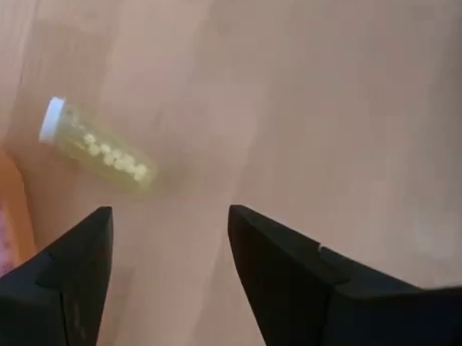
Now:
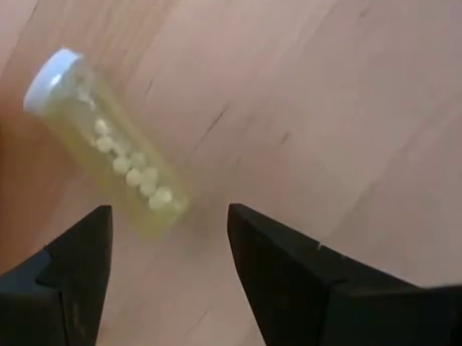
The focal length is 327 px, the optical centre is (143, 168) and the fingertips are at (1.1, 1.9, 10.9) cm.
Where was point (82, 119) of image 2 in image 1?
[75, 137]
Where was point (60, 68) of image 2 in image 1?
[57, 109]
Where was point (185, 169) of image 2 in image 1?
[146, 148]
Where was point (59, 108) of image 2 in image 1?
[61, 134]
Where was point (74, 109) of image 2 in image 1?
[69, 132]
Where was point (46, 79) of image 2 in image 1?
[48, 118]
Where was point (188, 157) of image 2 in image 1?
[148, 141]
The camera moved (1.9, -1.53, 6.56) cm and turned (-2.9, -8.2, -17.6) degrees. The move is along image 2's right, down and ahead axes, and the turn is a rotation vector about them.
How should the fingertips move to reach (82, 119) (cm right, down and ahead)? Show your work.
Same point in image 1: (75, 137)
Lens distortion: small
With the camera's turn undone = (75, 137) rotated by (2.9, 8.2, 17.6) degrees = (137, 109)
Parallax in x = 137 − 82 = 55 px
Pixels from centre = 137 − 143 = -6 px
Depth = (focal length × move right − pixels from centre × move ahead) ÷ parallax = (327 × 1.9 − (-6) × 6.56) ÷ 55 = (621.3 − (-39.36)) ÷ 55 = 660.66 ÷ 55 = 12.0 cm
Right of the camera = (x − centre x) × depth ÷ focal length = (82 − 143) × 12.0 ÷ 327 = -2.2 cm
Down from the camera = (y − centre y) × depth ÷ focal length = (119 − 168) × 12.0 ÷ 327 = -1.8 cm
From the fingertips = (right, down, depth) − fingertips = (-2.2, -1.8, 12.0) − (1.1, 1.9, 10.9) = (-3.3, -3.7, 1.1) cm
Between the fingers? no
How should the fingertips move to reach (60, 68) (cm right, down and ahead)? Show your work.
Same point in image 1: (57, 109)
Lens distortion: small
With the camera's turn undone = (57, 109) rotated by (2.9, 8.2, 17.6) degrees = (128, 77)
Parallax in x = 128 − 60 = 68 px
Pixels from centre = 128 − 143 = -15 px
Depth = (focal length × move right − pixels from centre × move ahead) ÷ parallax = (327 × 1.9 − (-15) × 6.56) ÷ 68 = (621.3 − (-98.4)) ÷ 68 = 719.7 ÷ 68 = 10.6 cm
Right of the camera = (x − centre x) × depth ÷ focal length = (60 − 143) × 10.6 ÷ 327 = -2.7 cm
Down from the camera = (y − centre y) × depth ÷ focal length = (68 − 168) × 10.6 ÷ 327 = -3.2 cm
From the fingertips = (right, down, depth) − fingertips = (-2.7, -3.2, 10.6) − (1.1, 1.9, 10.9) = (-3.8, -5.1, -0.3) cm
Between the fingers? no
